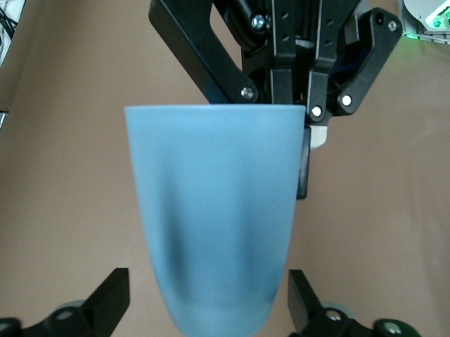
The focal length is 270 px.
In this image, is the cup at <211, 211> less than 10 cm from the tips of the fingers? Answer yes or no.
Answer: Yes.
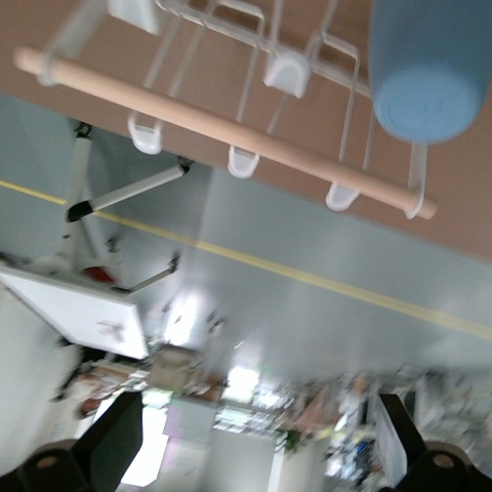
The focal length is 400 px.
In this image, is the cup at <435, 67> less than 10 cm from the tips of the fingers? Answer yes or no.
Answer: No.
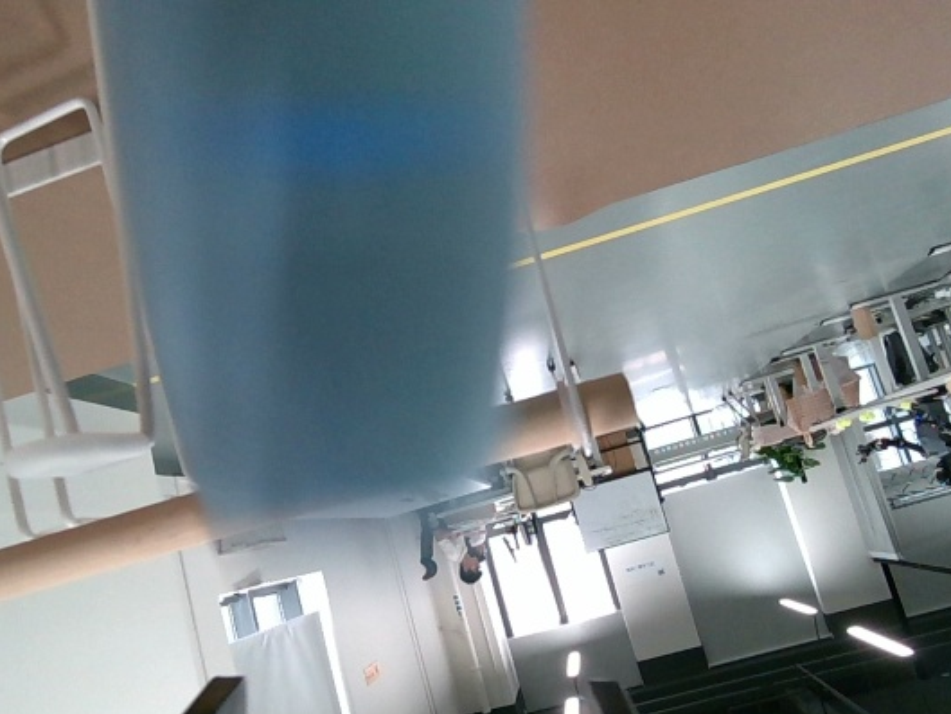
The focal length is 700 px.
In this image, is the cup at <313, 250> less than 4 cm from the tips of the fingers? Answer yes or no.
Answer: No.
